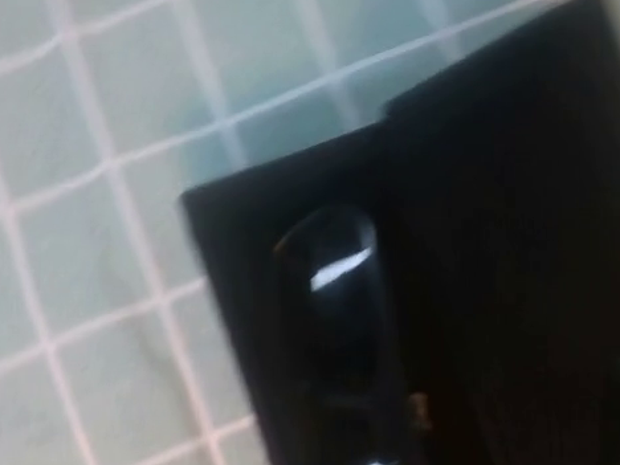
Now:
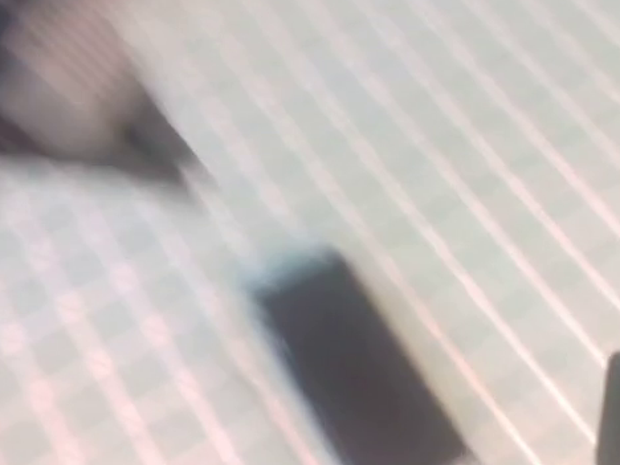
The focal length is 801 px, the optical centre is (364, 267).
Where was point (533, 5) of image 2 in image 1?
out of view
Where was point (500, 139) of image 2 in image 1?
out of view
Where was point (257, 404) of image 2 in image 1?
[193, 393]
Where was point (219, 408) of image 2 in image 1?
[123, 384]
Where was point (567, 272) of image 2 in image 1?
out of view
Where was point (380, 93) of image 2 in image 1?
out of view
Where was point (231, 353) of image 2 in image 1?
[167, 280]
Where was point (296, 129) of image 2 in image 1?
out of view
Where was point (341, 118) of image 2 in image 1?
out of view
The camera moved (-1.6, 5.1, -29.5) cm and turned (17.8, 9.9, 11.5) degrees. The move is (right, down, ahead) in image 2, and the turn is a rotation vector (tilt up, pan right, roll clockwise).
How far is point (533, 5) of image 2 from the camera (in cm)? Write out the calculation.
In image 1: out of view, so can't triangulate
Depth by eye: about 71.4 cm
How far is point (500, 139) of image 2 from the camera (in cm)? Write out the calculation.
In image 1: out of view, so can't triangulate
Depth by eye: about 64.8 cm
